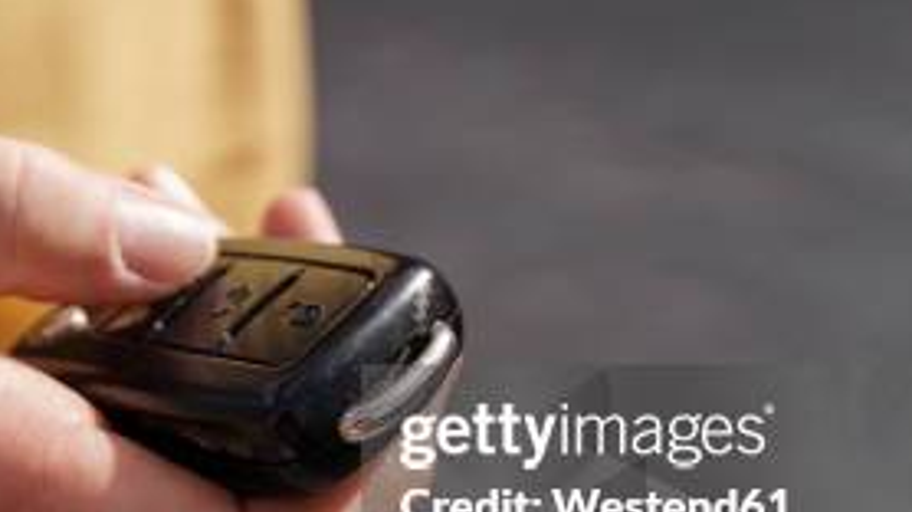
In this picture, how far from the camera is the spot at pixel (31, 67)? Report lengths in cm.
approximately 48.0 centimeters

Let me know the depth of the spot at pixel (257, 175). Report lengths in cm.
approximately 53.9 centimeters

Measure how far the key fob button at (300, 316) and the spot at pixel (31, 67) are from each other. Report lengths in cm.
approximately 8.9 centimeters

which one is more distant the spot at pixel (677, 470) or the spot at pixel (247, 109)
the spot at pixel (247, 109)

Looking at this photo, what's the depth of the key fob button at (300, 316)? Report lengths in cm.
approximately 40.7 centimeters

The car key fob is how far from the camera? Report lengths in cm.
approximately 39.8 centimeters

How far is it from the spot at pixel (677, 470) over to the car key fob at (264, 362)? Report lengths in cm.
approximately 7.6 centimeters

